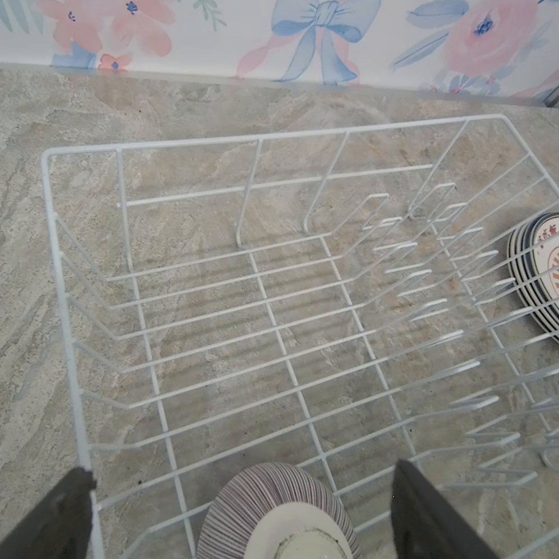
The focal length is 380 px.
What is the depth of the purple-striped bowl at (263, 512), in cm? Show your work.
Actual size ≈ 9.7 cm
Opposite edges: (201, 530), (353, 530)
Apparent size = 353 - 201 = 152 px
Depth = focal length × actual size / apparent size = 380 × 9.7 / 152 = 24.2 cm
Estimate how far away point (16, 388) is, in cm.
28.9
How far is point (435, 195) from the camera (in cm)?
48.8
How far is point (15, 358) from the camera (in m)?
0.298
